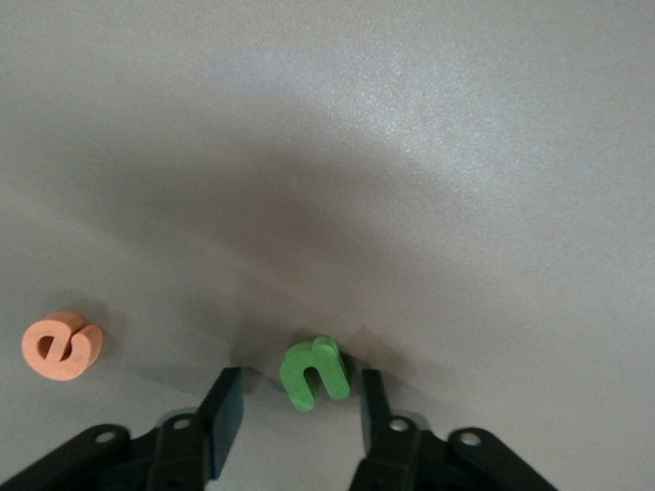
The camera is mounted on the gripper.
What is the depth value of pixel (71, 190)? about 14.2 cm
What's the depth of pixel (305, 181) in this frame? about 14.0 cm
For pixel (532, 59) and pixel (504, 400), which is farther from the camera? pixel (504, 400)
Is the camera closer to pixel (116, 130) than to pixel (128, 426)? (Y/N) Y
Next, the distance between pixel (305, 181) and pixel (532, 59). about 8.6 cm
